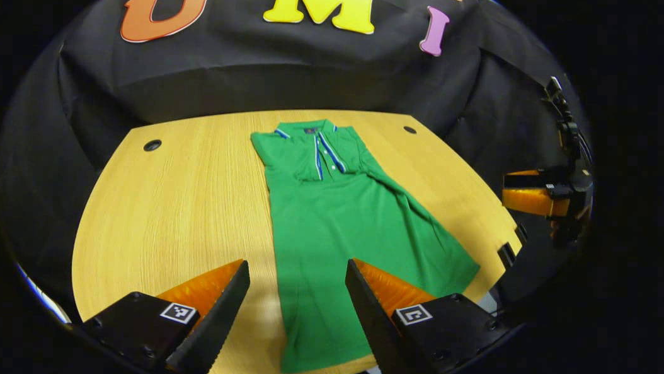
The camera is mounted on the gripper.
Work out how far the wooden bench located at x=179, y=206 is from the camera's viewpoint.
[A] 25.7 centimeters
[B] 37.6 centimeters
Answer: A
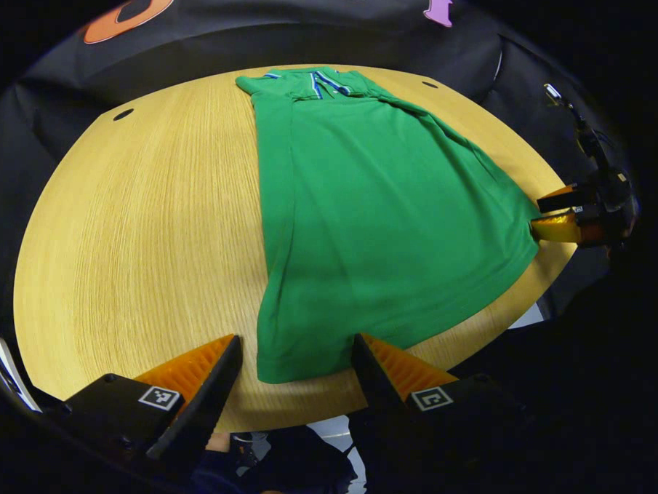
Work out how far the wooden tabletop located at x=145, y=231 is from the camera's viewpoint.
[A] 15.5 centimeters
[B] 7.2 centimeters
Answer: A
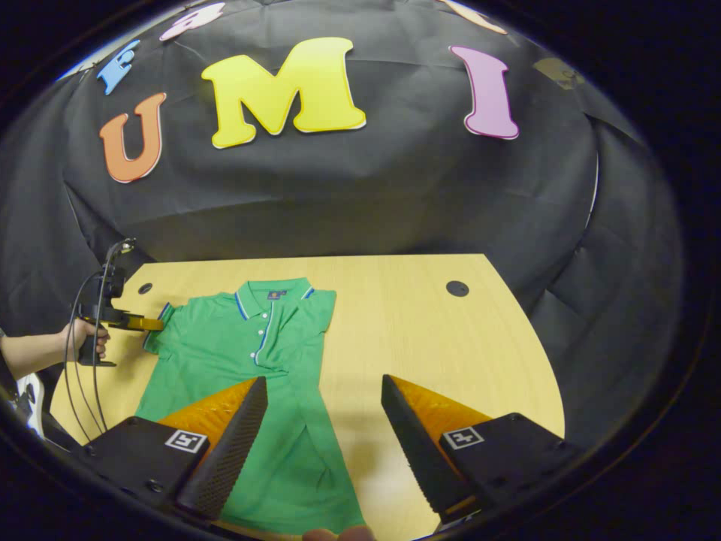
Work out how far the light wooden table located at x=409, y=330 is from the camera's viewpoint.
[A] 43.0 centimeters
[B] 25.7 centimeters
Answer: A
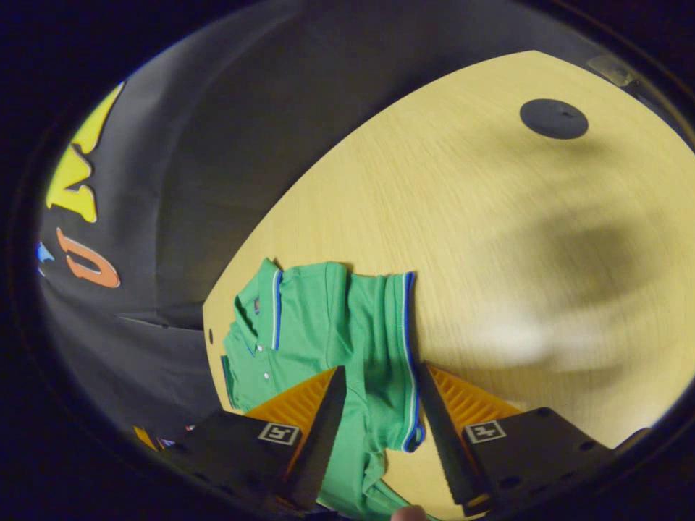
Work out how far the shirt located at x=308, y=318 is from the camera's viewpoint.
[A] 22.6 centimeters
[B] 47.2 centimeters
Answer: A
